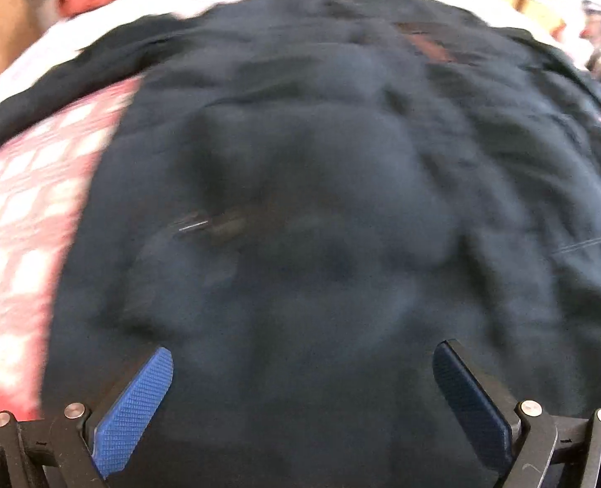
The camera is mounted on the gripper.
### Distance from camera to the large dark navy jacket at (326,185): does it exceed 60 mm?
Yes.

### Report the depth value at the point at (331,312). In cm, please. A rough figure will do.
Roughly 11 cm.

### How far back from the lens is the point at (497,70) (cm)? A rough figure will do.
Estimated at 20 cm.

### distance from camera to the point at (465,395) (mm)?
That's 66 mm.

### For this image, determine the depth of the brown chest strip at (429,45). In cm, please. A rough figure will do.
It's roughly 24 cm from the lens.

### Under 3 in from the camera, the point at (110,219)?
No.

